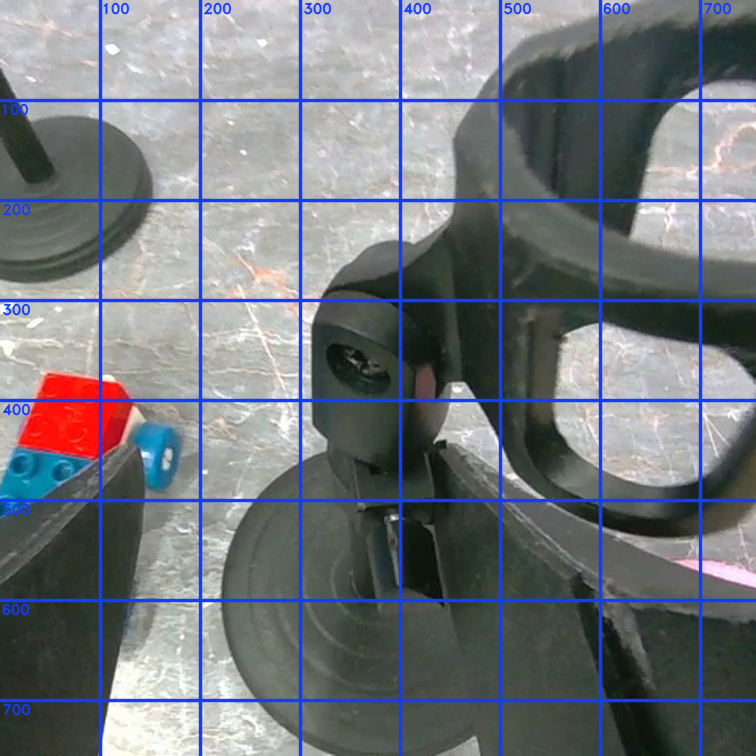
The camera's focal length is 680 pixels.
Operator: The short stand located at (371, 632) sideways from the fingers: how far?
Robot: 28 millimetres to the right
